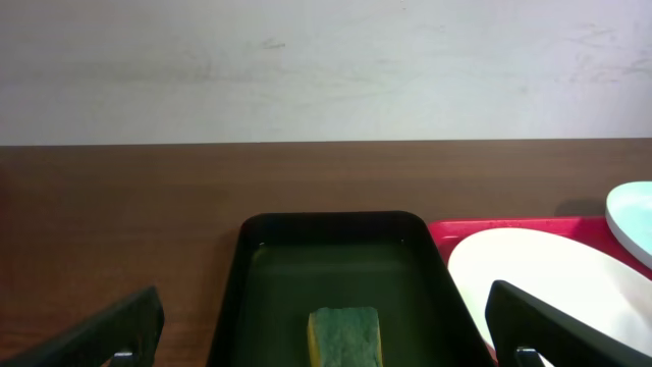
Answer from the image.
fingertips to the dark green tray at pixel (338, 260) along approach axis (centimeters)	20.2
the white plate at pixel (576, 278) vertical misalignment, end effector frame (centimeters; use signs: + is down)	15.3
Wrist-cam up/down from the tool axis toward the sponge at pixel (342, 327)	down
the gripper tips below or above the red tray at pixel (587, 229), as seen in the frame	below
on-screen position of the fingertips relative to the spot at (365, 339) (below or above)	above
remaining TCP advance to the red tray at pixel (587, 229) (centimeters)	25.4
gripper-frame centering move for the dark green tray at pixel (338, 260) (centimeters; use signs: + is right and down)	1.2, 14.9
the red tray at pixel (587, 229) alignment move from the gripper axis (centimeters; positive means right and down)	30.8, 14.7
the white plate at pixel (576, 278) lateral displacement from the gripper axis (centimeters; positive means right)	24.6
